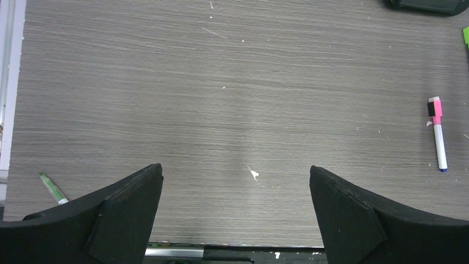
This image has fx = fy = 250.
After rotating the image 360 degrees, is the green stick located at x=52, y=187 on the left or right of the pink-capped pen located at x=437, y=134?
left
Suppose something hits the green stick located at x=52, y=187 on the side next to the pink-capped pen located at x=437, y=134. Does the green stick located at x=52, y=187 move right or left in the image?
left
